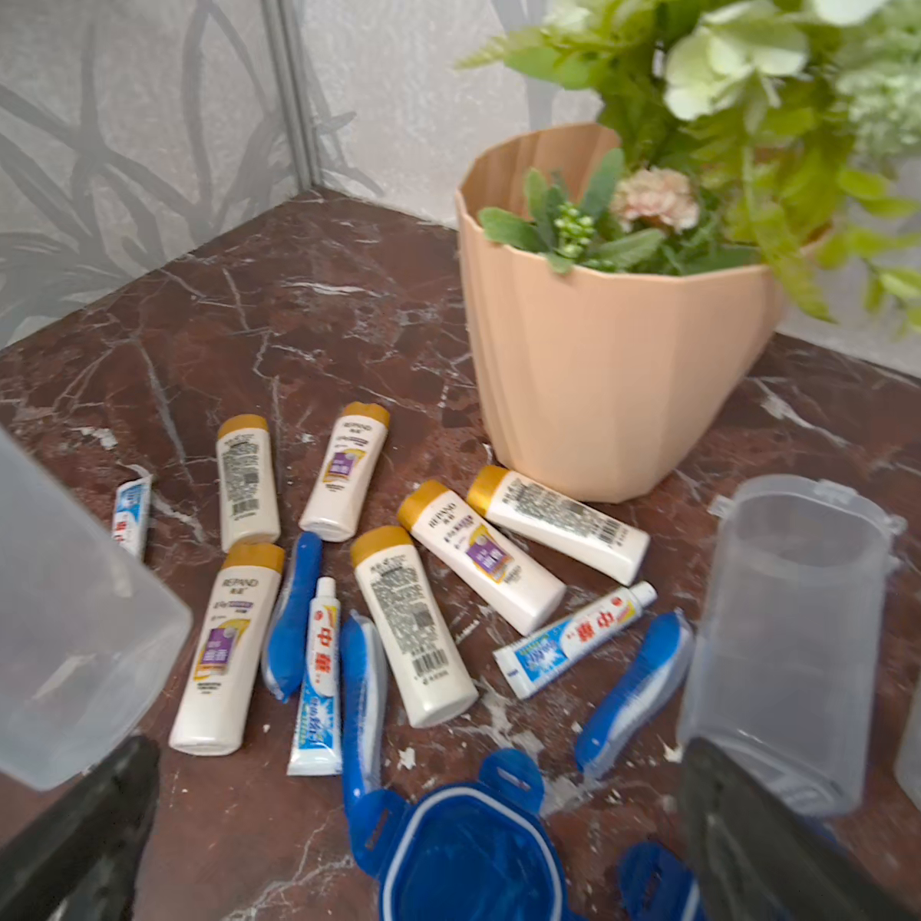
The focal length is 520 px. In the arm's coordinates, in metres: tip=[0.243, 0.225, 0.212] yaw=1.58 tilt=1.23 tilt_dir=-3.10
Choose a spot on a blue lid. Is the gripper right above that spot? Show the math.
Blue lid: pixel (457, 855)
Where the gripper would land: (450, 904)
Offset right in the image ≈ 0.004 m
Offset up in the image ≈ 0.018 m
Image right, in the arm's axes = (cos(yaw), sin(yaw)) = (cos(1.58), sin(1.58)) = (-0.009, 1.000)
Image up, in the arm's axes = (-sin(yaw), cos(yaw)) = (-1.000, -0.009)
Move = offset right · image right + offset up · image up = 0.004 · (-0.009, 1.000) + 0.018 · (-1.000, -0.009) = (-0.018, 0.004) m
New position = tip + move = (0.243, 0.225) + (-0.018, 0.004) = (0.225, 0.229) m
Length of the move = √((-0.018)² + 0.004²) = 0.018 m
Lined up (within 0.02 m)? 0.018 < 0.02, so yes
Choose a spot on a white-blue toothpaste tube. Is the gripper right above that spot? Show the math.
White-blue toothpaste tube: pixel (319, 704)
Where the gripper would land: (450, 904)
Offset right in the image ≈ -0.070 m
Offset up in the image ≈ 0.082 m
Image right, in the arm's axes = (cos(yaw), sin(yaw)) = (cos(1.58), sin(1.58)) = (-0.009, 1.000)
Image up, in the arm's axes = (-sin(yaw), cos(yaw)) = (-1.000, -0.009)
Move = offset right · image right + offset up · image up = -0.070 · (-0.009, 1.000) + 0.082 · (-1.000, -0.009) = (-0.081, -0.071) m
New position = tip + move = (0.243, 0.225) + (-0.081, -0.071) = (0.162, 0.154) m
Length of the move = √((-0.081)² + (-0.071)²) = 0.108 m
Lined up (within 0.02 m)? 0.108 ≥ 0.02, so no
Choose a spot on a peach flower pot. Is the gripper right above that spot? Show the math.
Peach flower pot: pixel (611, 359)
Where the gripper would land: (450, 904)
Offset right in the image ≈ 0.096 m
Offset up in the image ≈ 0.194 m
Image right, in the arm's axes = (cos(yaw), sin(yaw)) = (cos(1.58), sin(1.58)) = (-0.009, 1.000)
Image up, in the arm's axes = (-sin(yaw), cos(yaw)) = (-1.000, -0.009)
Move = offset right · image right + offset up · image up = 0.096 · (-0.009, 1.000) + 0.194 · (-1.000, -0.009) = (-0.195, 0.094) m
New position = tip + move = (0.243, 0.225) + (-0.195, 0.094) = (0.048, 0.319) m
Length of the move = √((-0.195)² + 0.094²) = 0.216 m
Lined up (within 0.02 m)? 0.216 ≥ 0.02, so no
